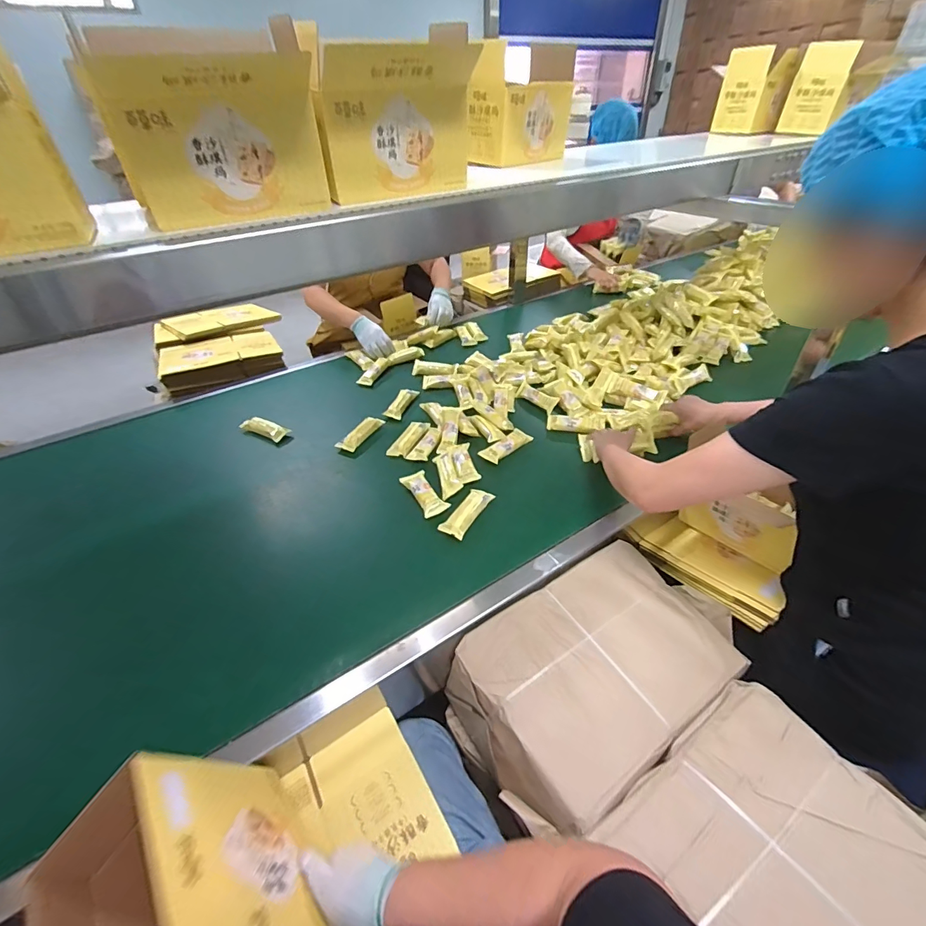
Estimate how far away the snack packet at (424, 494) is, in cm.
89.8
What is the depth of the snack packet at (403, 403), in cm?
118.2
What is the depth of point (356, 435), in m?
1.066
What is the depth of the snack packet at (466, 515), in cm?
85.1
